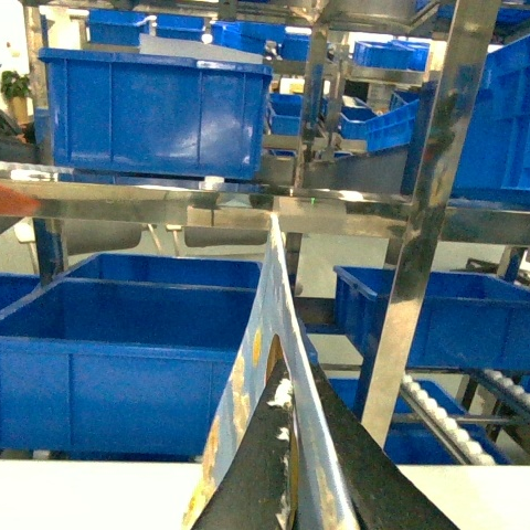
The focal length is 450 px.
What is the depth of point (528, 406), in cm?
88.6
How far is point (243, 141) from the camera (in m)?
0.697
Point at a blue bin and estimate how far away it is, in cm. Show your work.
Pixel: (202, 131)
Edges: (49, 107), (263, 121)
Apparent size = sqrt((263 - 49)^2 + (121 - 107)^2) = 214 px
Actual size ≈ 32.2 cm
Depth = focal length * actual size / apparent size = 450 * 32.2 / 214 = 67.7 cm
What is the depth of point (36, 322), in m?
0.763
